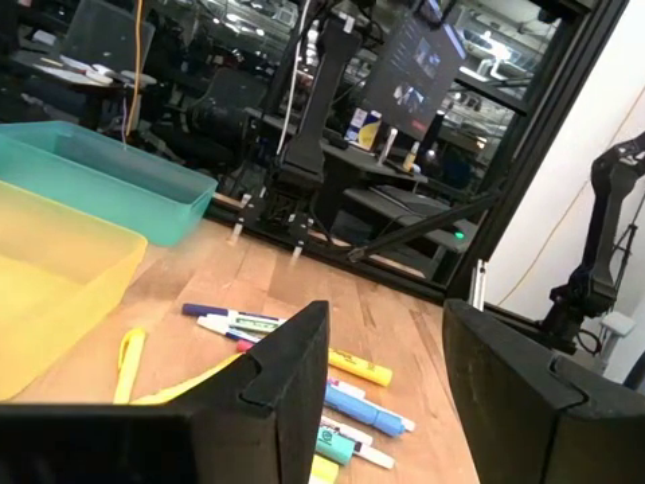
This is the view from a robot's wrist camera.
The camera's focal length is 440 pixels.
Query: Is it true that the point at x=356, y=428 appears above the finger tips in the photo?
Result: no
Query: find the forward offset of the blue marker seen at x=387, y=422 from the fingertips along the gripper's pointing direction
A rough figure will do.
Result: 22 cm
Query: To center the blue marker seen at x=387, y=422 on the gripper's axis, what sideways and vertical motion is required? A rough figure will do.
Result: right: 3 cm / down: 23 cm
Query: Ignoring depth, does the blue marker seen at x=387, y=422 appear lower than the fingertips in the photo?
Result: yes
